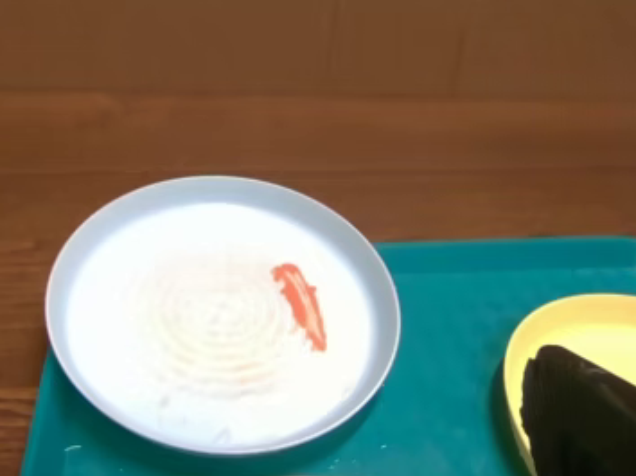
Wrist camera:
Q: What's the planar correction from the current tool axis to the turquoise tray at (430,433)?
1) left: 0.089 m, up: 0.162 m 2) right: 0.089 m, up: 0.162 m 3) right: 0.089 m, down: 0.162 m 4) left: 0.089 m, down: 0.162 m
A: 3)
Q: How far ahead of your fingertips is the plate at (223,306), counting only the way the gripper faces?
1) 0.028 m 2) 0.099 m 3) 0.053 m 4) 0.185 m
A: 4)
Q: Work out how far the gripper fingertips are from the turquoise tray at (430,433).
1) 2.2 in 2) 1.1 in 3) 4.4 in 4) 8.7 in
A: 4)
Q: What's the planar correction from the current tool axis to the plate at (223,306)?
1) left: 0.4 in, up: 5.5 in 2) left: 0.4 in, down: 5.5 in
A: 2)
